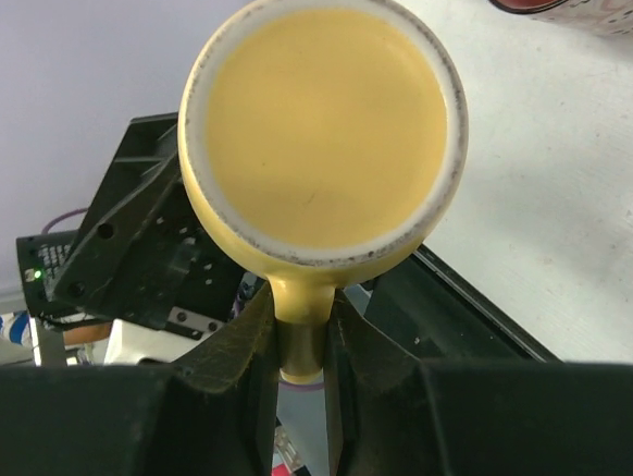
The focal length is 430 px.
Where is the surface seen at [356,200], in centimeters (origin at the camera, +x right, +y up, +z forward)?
(0.8, 0.7, 8.5)

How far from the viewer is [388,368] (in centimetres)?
7.3

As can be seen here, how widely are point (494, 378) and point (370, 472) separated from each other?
0.105ft

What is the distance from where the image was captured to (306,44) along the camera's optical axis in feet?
0.275

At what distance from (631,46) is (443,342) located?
311 millimetres

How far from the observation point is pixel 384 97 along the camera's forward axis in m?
0.085

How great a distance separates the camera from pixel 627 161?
30.2 centimetres

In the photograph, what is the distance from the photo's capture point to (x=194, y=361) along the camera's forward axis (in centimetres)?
7.8

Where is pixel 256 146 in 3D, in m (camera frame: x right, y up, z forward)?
(-0.012, 0.018, 0.082)

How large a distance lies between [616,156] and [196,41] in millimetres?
560

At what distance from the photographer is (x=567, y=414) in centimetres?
3.2

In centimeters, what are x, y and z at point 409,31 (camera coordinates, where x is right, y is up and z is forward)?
(1.9, 4.1, 8.5)

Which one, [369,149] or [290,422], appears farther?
[290,422]

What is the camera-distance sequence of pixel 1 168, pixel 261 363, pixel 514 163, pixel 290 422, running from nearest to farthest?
pixel 261 363 < pixel 514 163 < pixel 1 168 < pixel 290 422

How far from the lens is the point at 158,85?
0.636 meters

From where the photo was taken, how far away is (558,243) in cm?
35.1

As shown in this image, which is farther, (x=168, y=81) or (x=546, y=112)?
(x=168, y=81)

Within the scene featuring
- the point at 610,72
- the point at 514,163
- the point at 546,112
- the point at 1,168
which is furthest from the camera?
the point at 1,168

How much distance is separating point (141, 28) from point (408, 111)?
61.7 cm

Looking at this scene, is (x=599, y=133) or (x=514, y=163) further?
(x=514, y=163)

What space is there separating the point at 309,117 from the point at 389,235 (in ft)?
0.092

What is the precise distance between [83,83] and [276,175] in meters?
0.620

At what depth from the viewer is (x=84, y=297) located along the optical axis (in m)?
0.213
